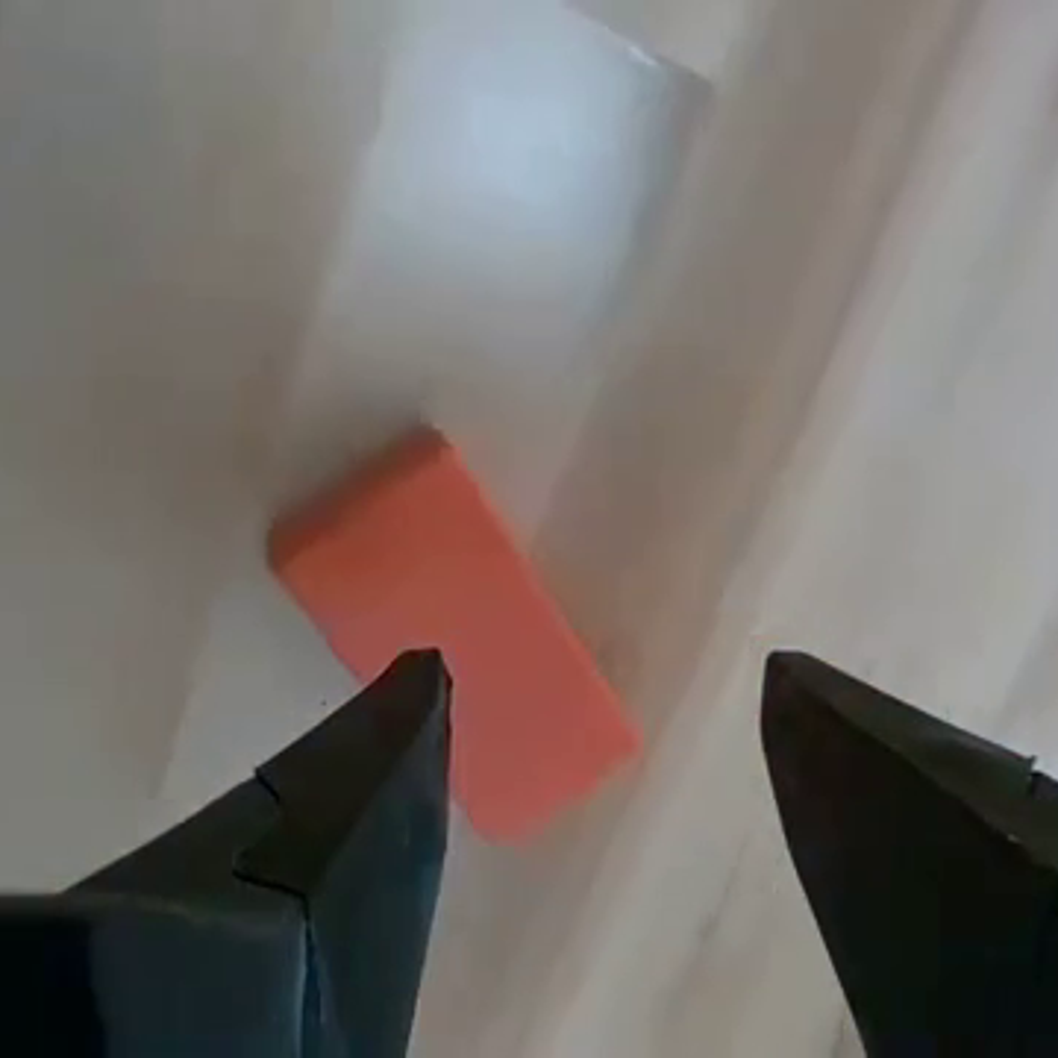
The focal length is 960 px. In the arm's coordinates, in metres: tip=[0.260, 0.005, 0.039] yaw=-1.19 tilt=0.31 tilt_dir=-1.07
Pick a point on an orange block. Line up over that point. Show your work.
Orange block: at (401, 562)
Going straight down, the gripper lands at: (521, 586)
Gap right in the image ≈ -0.017 m
Gap up in the image ≈ 0.005 m
Image right, in the arm's axes = (cos(yaw), sin(yaw)) = (cos(-1.19), sin(-1.19)) = (0.372, -0.928)
Image up, in the arm's axes = (-sin(yaw), cos(yaw)) = (0.928, 0.372)
Move = gap right × image right + gap up × image up = -0.017 × (0.372, -0.928) + 0.005 × (0.928, 0.372) = (-0.002, 0.018) m
Target = tip + move = (0.260, 0.005) + (-0.002, 0.018) = (0.258, 0.023) m
Length of the move = √((-0.002)² + 0.018²) = 0.018 m
Already lined up (within 0.02 m)? 0.018 < 0.02, so yes
